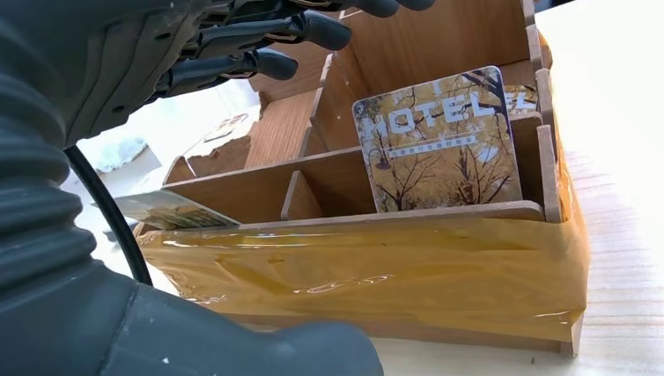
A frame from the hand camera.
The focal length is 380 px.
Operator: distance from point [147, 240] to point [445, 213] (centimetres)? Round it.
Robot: Approximately 14cm.
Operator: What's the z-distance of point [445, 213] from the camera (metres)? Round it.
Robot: Approximately 0.11m.
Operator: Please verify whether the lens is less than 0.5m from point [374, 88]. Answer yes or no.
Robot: Yes.
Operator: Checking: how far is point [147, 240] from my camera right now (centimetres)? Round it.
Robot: Approximately 18cm.
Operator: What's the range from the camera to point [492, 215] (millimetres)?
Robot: Approximately 102mm.
